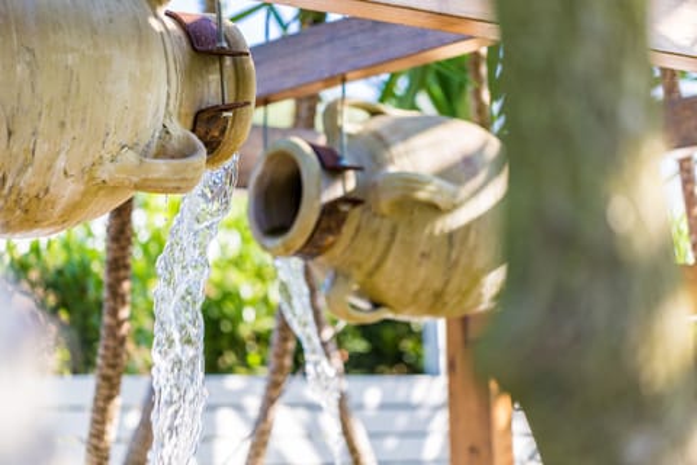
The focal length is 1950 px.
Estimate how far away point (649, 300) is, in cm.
199.1
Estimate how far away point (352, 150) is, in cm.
411.1
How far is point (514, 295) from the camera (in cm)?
199.1
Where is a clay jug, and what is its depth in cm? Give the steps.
Position in the image: (388, 212)
Endpoints: (251, 186), (498, 239)
Span in pixels = √((498 - 251)² + (239 - 186)²) = 253 px
True span ≈ 52.6 cm
Depth = focal length × true span / span in pixels = 1950 × 52.6 / 253 = 405.4 cm
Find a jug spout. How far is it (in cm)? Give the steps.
Position in the image: (299, 198)
Endpoints: (289, 255), (308, 143)
Span in pixels = √((308 - 289)² + (255 - 143)²) = 114 px
True span ≈ 23.4 cm
Depth = focal length × true span / span in pixels = 1950 × 23.4 / 114 = 400.3 cm
